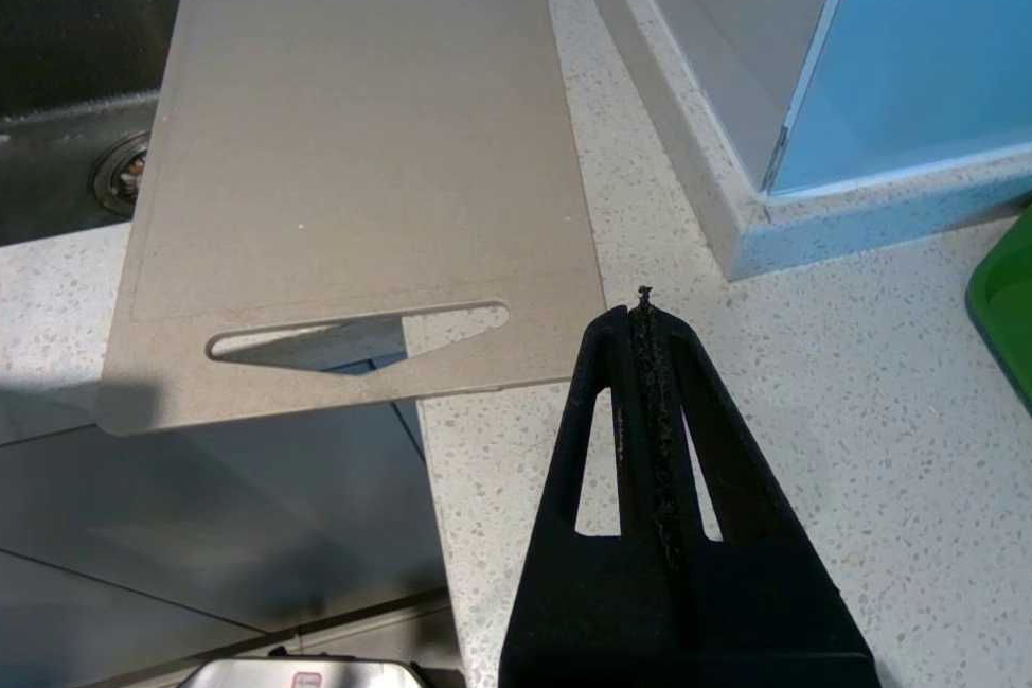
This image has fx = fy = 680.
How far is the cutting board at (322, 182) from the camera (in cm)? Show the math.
Actual span ≈ 25.6 cm
Opposite edges: (138, 205), (576, 151)
Apparent span = sqrt((576 - 138)^2 + (205 - 151)^2) = 441 px
Distance = focal length * actual span / apparent span = 680 * 25.6 / 441 = 39.5 cm
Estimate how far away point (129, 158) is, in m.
0.683
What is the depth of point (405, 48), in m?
0.451
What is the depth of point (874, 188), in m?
0.338
